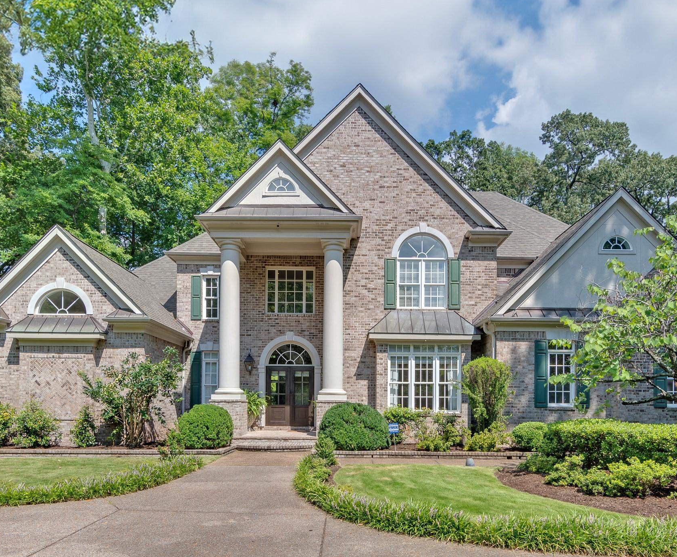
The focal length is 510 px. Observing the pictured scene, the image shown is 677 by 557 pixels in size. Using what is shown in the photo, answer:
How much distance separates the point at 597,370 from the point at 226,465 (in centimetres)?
824

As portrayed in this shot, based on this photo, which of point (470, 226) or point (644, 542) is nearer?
point (644, 542)

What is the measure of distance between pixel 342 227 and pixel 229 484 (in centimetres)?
828

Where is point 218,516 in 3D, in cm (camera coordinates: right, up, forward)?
(-177, -352, 756)

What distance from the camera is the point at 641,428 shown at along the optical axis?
29.1ft

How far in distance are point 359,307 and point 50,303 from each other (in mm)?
9294

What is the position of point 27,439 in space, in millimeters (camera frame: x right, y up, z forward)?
(-8427, -4370, 14120)

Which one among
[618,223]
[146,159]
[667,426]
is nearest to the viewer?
[667,426]

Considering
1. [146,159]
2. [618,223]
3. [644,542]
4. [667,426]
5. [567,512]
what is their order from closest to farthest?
[644,542] → [567,512] → [667,426] → [618,223] → [146,159]

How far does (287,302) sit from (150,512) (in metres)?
10.3

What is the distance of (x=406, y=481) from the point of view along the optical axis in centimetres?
969

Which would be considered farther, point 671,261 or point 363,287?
point 363,287

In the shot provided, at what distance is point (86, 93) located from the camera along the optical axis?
1031 inches

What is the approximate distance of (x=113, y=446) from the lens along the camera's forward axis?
1441 cm

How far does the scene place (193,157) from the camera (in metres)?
26.5

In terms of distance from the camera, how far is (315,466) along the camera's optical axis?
10.2m

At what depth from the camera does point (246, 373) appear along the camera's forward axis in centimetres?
1723

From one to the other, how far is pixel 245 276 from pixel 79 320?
202 inches

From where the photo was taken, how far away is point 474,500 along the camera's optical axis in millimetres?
8081

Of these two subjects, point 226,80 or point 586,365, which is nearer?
point 586,365

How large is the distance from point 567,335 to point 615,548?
969 cm

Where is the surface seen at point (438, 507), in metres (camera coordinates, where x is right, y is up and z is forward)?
(1.44, -3.32, 7.27)

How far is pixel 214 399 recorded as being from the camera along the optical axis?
14931mm
